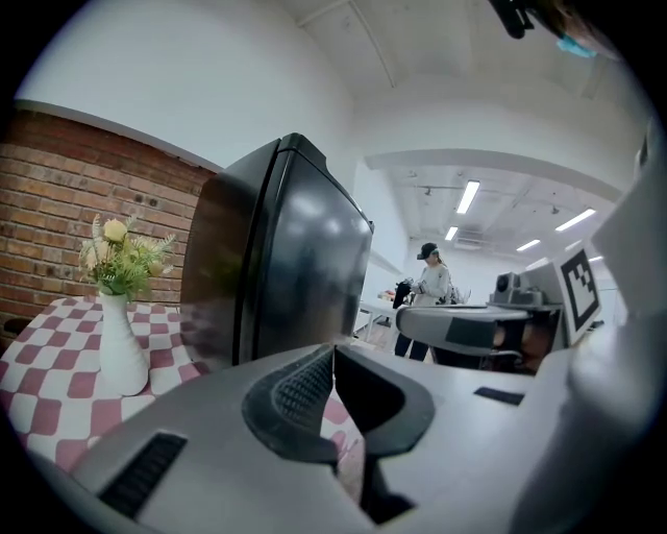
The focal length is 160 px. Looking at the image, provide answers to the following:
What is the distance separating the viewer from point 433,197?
307.6 centimetres

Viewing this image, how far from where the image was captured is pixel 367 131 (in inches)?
50.88

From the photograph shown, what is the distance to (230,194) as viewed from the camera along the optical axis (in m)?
0.23

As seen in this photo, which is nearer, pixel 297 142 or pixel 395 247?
pixel 297 142

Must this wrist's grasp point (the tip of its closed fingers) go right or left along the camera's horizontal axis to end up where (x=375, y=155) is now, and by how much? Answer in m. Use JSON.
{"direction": "right", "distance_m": 0.382}

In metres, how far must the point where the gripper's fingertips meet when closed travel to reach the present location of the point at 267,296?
0.12

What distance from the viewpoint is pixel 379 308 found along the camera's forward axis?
174.6 cm

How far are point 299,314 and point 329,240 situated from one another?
138mm

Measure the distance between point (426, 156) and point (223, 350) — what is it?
1.70 meters

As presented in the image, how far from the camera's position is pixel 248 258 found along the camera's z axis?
18.3cm

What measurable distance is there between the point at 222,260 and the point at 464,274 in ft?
19.89

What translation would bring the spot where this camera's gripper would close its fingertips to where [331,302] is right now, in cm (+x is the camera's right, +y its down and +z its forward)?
(-1.1, 2.6, 22.0)

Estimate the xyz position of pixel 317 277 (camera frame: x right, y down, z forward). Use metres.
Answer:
(-0.028, 0.021, 0.268)

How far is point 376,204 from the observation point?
7.688ft

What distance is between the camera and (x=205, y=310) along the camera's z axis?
235 mm

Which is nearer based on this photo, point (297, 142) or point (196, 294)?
point (297, 142)

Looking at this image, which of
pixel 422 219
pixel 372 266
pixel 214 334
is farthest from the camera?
pixel 422 219

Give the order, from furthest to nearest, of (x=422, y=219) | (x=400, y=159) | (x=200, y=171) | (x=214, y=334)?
(x=422, y=219), (x=400, y=159), (x=200, y=171), (x=214, y=334)

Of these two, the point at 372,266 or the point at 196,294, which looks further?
the point at 372,266

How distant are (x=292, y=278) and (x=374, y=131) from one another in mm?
1762

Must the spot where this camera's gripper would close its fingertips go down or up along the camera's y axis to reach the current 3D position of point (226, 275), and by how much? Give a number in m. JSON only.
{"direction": "up", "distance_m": 0.039}

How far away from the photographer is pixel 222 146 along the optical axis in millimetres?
543

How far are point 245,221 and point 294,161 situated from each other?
0.10 meters

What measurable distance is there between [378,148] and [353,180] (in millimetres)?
473

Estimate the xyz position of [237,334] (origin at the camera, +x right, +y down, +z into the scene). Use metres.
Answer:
(-0.129, 0.092, 0.182)

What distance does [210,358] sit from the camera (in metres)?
0.22

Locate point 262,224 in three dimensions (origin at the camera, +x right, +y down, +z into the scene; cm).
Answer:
(-8.7, -5.0, 17.9)
